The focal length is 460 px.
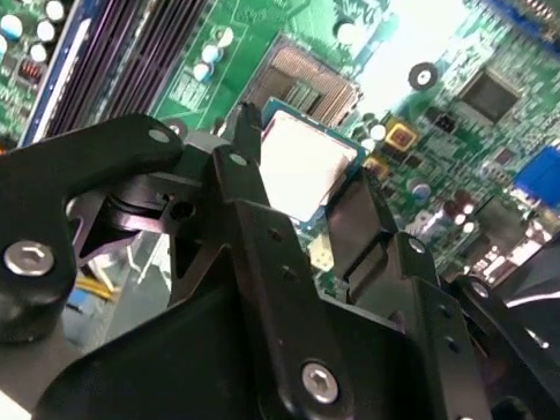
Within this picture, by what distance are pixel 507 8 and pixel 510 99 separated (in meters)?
0.040

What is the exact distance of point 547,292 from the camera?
6.73 inches

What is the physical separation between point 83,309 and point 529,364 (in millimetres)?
230

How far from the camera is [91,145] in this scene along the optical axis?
0.091 m

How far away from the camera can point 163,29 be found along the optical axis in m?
0.168

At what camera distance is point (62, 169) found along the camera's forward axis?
82 mm

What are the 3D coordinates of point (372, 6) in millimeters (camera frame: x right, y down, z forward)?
(35, -77, 169)

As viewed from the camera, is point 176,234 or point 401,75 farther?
point 401,75

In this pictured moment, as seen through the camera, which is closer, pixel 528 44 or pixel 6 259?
pixel 6 259

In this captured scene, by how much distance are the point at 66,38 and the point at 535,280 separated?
7.26 inches

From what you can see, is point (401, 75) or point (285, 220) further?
point (401, 75)

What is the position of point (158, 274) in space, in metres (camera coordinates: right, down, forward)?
(-0.055, 0.029, 0.208)

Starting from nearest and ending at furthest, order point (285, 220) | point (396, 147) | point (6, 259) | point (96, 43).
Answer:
point (6, 259) → point (285, 220) → point (96, 43) → point (396, 147)

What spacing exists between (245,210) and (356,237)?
56 millimetres

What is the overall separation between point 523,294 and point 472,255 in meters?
0.058

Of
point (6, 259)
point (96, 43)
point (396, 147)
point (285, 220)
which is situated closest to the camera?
point (6, 259)

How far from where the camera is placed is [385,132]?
18.9 centimetres

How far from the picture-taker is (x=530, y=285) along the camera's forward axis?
0.173m

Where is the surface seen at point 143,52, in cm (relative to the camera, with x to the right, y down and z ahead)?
(-5.2, -6.1, 17.2)

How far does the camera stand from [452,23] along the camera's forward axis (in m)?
0.173

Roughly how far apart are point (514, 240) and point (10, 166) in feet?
0.614

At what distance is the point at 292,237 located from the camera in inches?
3.55

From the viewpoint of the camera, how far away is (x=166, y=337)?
6.6 centimetres
